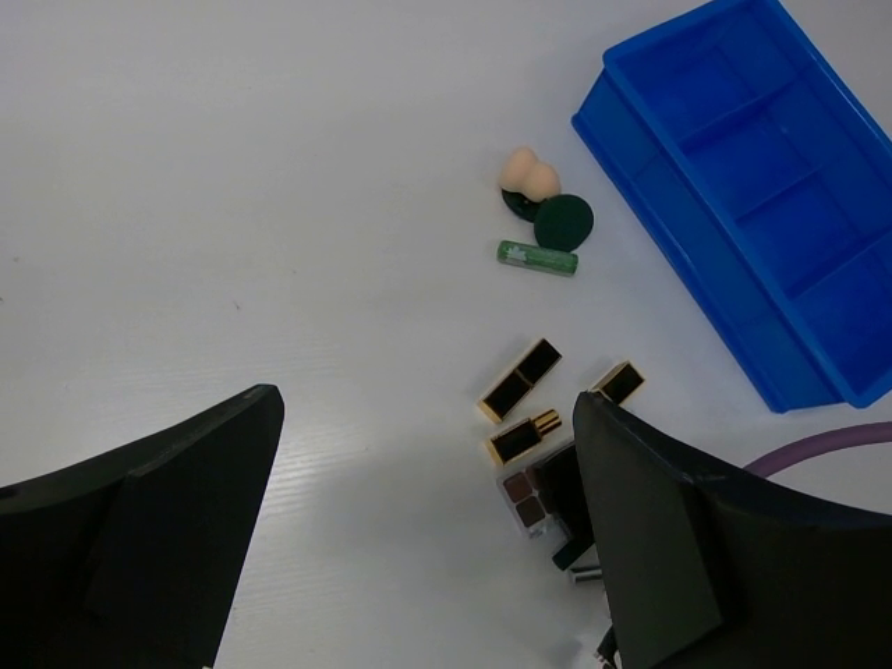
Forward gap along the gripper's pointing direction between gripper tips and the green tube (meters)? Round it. 0.27 metres
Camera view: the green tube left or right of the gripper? Right
